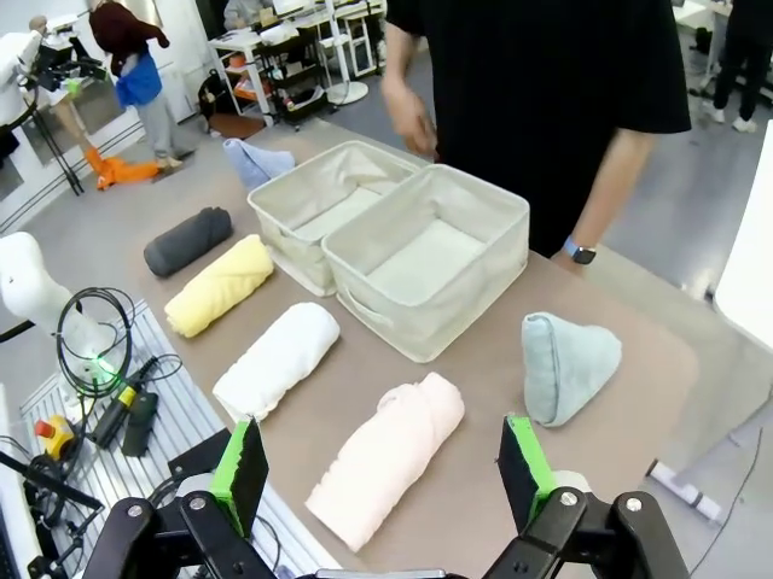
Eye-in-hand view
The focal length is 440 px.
Would a 40 millimetres slot accommodate the white roll at column 279, row 361 widthwise? Yes or no?
=> No
The white roll at column 279, row 361, length end to end?
=> 214 millimetres
How far apart, point to point, are the pink roll at column 387, row 458 and the grey-green cone at column 565, row 364?
=> 237 millimetres
